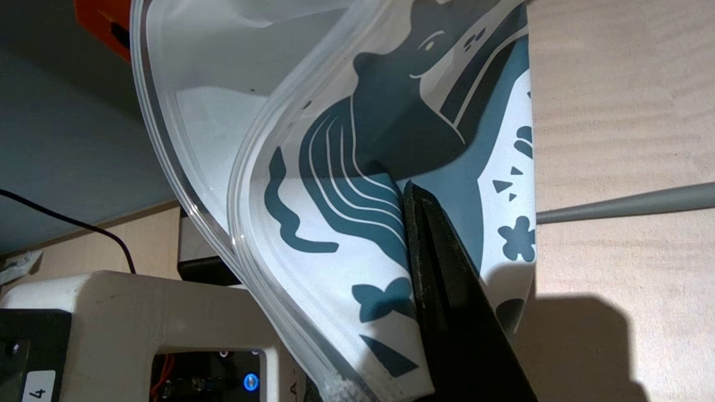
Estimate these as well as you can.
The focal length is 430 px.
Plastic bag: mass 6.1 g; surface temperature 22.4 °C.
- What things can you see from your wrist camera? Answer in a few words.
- Patterned clear plastic bag, black gripper jaw, grey rod, black cable, pale device, wooden surface
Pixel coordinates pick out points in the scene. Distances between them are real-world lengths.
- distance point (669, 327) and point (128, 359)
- It's about 26.0 centimetres.
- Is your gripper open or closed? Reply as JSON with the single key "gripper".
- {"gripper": "closed"}
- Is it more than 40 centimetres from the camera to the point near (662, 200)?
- No
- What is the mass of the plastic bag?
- The plastic bag has a mass of 6.1 g.
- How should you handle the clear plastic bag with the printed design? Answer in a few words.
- Grip gently, avoid tearing it
